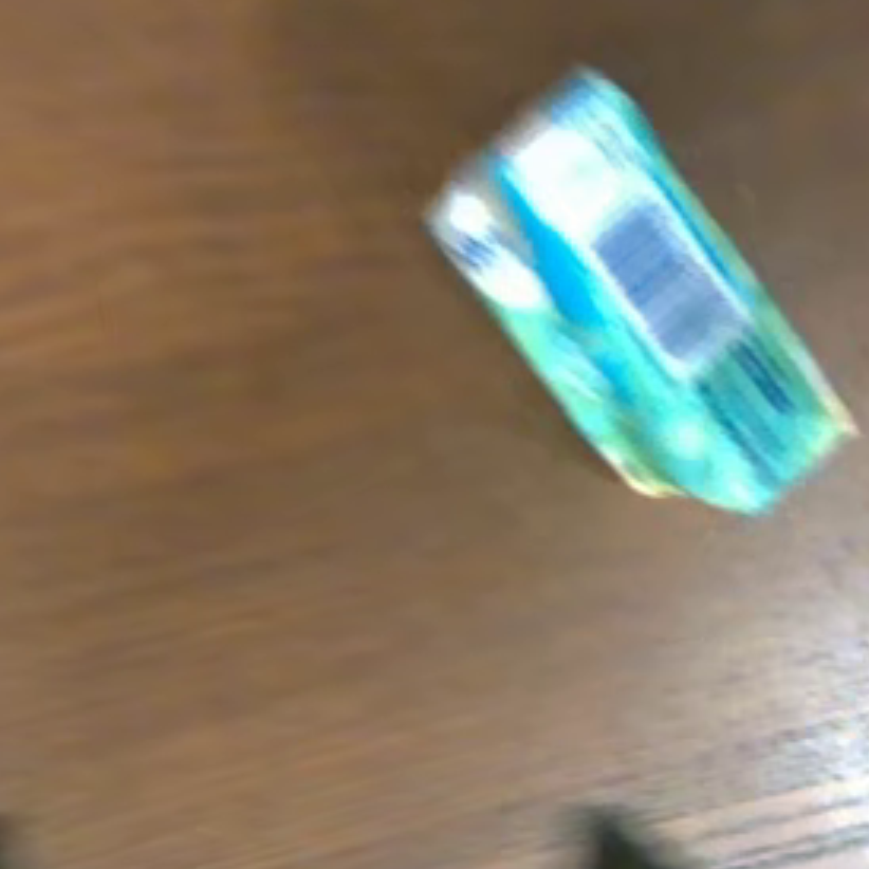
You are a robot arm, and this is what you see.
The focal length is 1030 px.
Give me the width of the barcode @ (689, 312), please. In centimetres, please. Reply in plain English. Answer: Edge to edge, the barcode @ (689, 312) spans 1.4 cm.
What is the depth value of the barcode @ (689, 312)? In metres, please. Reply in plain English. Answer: The barcode @ (689, 312) lies at roughly 0.168 m from the camera.
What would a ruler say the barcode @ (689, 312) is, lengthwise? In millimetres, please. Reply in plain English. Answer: Based on the photo, the length of the barcode @ (689, 312) is estimated at 27 mm.
